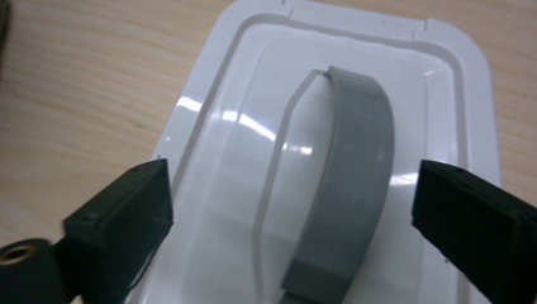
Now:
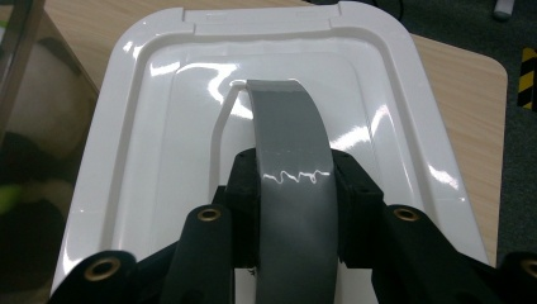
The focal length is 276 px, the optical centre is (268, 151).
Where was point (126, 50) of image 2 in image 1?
moved
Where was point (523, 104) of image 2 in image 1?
out of view
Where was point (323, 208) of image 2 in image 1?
moved
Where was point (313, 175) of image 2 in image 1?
moved
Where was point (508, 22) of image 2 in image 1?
out of view
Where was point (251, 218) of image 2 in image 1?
moved
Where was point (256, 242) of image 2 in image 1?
moved
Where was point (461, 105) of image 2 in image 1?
out of view
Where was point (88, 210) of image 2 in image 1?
moved
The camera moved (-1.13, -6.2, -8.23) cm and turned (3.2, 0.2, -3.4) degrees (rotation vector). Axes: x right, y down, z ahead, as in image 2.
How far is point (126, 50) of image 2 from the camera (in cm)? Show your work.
In image 1: it moved, so can't triangulate
Depth by eye ≈ 14.5 cm
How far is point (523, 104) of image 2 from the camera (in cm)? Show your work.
In image 1: out of view, so can't triangulate
Depth by eye ≈ 110.2 cm
